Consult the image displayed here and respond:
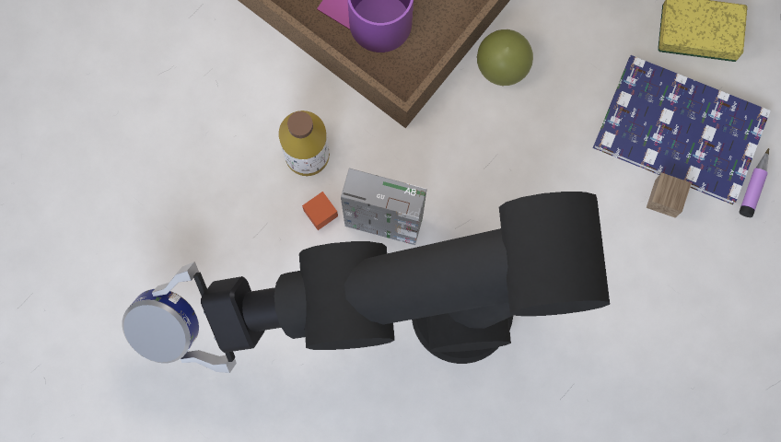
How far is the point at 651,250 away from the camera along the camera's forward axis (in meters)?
1.68

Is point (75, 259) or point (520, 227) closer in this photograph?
point (520, 227)

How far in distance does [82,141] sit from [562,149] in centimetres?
62.6

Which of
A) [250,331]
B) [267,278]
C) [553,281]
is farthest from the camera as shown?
[267,278]

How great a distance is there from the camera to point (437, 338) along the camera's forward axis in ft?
5.01

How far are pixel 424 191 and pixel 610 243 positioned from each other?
11.92 inches

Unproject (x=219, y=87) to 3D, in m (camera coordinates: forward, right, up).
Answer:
(1.720, -0.225, 0.175)

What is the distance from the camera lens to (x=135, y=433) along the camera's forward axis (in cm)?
163.1

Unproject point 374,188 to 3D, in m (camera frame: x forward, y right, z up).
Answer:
(1.514, -0.019, 0.038)

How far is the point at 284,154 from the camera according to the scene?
1.65 metres

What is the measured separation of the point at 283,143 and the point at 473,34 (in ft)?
0.96

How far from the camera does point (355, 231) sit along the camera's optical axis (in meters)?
1.68

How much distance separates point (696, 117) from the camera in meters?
1.70

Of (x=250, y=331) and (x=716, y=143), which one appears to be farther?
(x=716, y=143)

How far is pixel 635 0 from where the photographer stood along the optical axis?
1.75 meters

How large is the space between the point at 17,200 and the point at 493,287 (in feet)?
2.36

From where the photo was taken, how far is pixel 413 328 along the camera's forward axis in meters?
1.66
